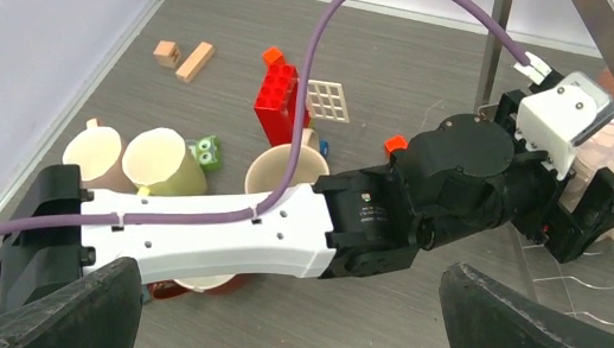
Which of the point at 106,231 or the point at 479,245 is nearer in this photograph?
the point at 106,231

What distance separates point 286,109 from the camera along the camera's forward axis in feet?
1.938

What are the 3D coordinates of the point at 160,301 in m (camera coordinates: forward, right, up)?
(0.655, -0.191, -0.165)

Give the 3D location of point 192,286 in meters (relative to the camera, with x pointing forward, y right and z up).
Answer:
(0.570, -0.129, -0.127)

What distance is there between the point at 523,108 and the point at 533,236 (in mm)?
136

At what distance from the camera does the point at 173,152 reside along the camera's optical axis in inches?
25.03

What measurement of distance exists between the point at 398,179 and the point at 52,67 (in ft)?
2.466

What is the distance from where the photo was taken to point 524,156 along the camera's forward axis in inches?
15.85

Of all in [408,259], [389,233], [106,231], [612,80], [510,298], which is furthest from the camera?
[612,80]

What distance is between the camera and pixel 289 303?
2.039 ft

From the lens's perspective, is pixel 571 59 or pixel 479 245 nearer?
pixel 479 245

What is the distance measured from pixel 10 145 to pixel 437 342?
2.506ft

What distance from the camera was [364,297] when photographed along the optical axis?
0.608 meters

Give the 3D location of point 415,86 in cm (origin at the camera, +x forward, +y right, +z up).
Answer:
(75.7, 15.7, 12.6)

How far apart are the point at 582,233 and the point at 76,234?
0.393 m

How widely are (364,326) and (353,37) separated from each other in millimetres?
461

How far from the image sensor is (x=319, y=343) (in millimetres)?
589

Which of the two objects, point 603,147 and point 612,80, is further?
point 612,80

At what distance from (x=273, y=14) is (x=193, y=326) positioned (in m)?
0.538

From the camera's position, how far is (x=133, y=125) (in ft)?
2.706

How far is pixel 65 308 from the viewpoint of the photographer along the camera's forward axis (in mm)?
100

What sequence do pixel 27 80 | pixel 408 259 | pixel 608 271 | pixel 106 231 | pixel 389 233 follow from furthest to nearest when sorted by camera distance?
1. pixel 27 80
2. pixel 608 271
3. pixel 408 259
4. pixel 389 233
5. pixel 106 231

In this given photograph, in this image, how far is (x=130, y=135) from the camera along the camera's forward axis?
2.668 ft
